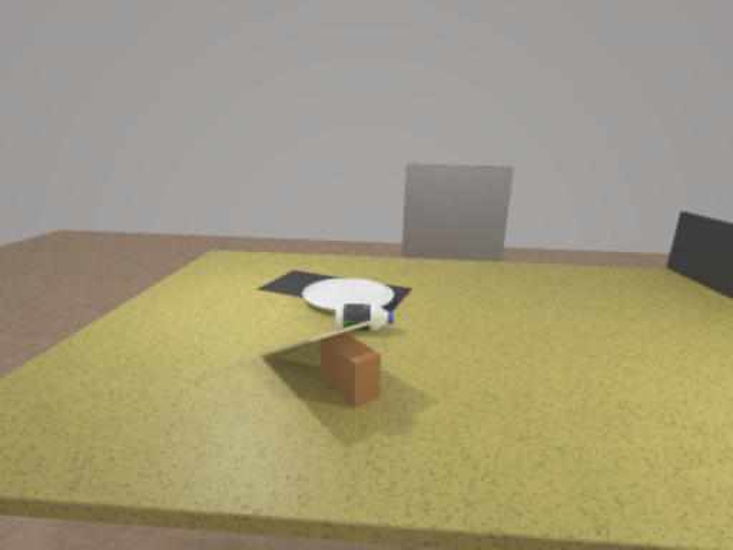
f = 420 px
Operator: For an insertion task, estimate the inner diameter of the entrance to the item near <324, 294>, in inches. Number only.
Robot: 9.4
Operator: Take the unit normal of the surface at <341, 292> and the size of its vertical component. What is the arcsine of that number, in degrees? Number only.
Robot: 88
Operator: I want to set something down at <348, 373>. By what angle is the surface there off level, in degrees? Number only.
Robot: 90
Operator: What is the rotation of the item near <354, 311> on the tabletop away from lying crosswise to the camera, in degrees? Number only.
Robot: 1
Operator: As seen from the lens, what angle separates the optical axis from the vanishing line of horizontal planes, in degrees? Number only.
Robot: 18
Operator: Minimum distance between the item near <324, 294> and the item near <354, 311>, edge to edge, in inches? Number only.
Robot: 1.1
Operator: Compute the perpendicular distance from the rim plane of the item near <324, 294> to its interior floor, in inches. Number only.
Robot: 0.7
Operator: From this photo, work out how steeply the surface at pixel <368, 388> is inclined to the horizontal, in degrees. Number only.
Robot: 90
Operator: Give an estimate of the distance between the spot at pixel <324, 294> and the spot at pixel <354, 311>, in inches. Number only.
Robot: 9.9
